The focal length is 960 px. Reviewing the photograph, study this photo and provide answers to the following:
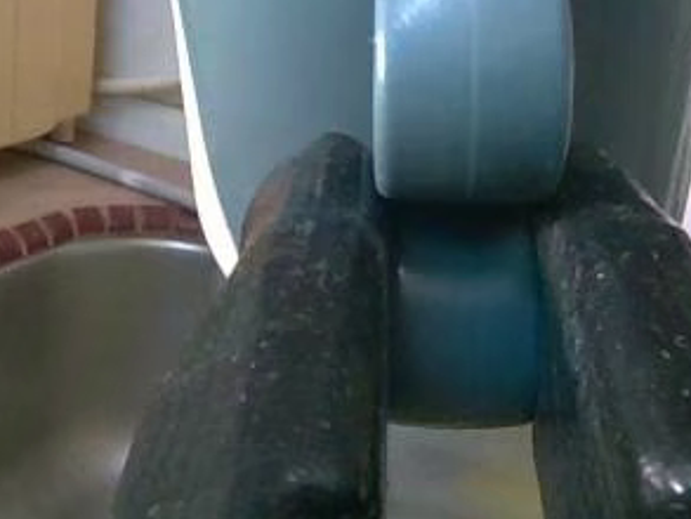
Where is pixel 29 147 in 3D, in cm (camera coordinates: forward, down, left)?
(59.9, -7.2, 19.9)

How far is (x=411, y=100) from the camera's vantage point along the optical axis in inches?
2.90

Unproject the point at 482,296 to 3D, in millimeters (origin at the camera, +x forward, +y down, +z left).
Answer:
(82, 3, -12)

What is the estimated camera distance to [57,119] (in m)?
0.601

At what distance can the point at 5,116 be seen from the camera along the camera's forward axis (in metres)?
0.553

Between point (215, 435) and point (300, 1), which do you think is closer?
point (215, 435)

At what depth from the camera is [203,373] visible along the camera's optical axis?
0.213ft

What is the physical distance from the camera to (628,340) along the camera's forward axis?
0.213 feet

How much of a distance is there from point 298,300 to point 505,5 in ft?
0.094

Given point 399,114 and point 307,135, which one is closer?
point 399,114

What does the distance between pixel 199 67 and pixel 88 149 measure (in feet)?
1.734

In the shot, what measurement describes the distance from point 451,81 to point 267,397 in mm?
28

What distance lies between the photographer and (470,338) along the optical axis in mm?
82

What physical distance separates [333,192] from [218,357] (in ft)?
0.071

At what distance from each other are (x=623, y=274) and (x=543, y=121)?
0.013m

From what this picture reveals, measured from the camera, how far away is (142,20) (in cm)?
62.4

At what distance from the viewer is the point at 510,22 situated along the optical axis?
0.240 ft

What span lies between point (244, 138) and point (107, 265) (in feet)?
1.410

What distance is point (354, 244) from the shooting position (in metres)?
0.076

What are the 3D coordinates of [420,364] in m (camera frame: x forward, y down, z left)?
(0.083, 0.009, -0.007)

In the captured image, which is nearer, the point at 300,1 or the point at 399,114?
the point at 399,114
